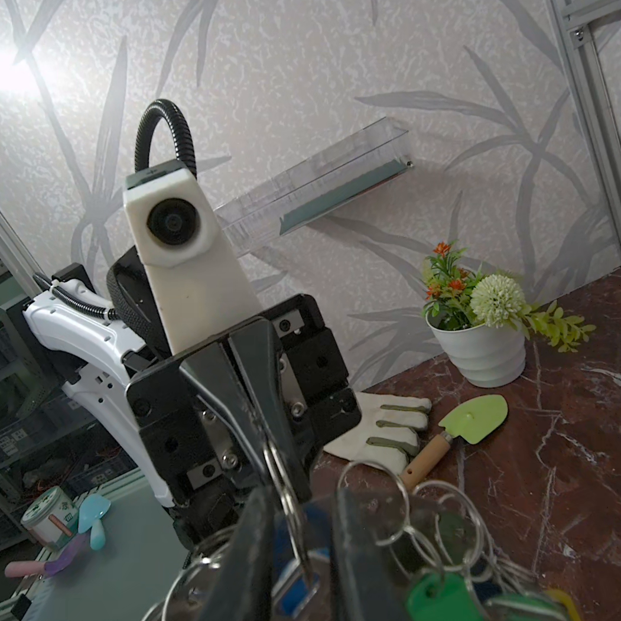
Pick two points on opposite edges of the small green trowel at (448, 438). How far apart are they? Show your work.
Actual span: about 18.2 cm
Endpoints: (402, 473), (503, 397)
Span in pixels = sqrt((503 - 402)^2 + (473 - 397)^2) = 126 px
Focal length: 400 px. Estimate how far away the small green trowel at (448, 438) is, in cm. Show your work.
Distance = focal length * actual span / span in pixels = 400 * 18.2 / 126 = 57.8 cm
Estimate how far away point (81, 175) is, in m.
0.743
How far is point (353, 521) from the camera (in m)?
0.077
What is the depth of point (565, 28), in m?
0.623
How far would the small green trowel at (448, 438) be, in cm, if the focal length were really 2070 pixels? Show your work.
Distance = focal length * actual span / span in pixels = 2070 * 18.2 / 126 = 299.0 cm
